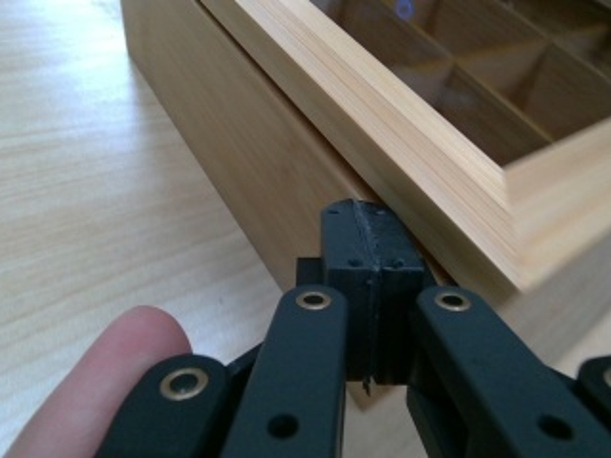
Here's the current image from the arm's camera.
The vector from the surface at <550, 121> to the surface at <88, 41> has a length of 10.1 inches.
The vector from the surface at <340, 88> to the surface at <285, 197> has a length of 2.0 inches.
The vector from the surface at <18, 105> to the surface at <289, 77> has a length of 6.5 inches.
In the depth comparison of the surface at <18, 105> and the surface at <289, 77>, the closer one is the surface at <289, 77>.
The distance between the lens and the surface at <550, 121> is 8.1 inches.
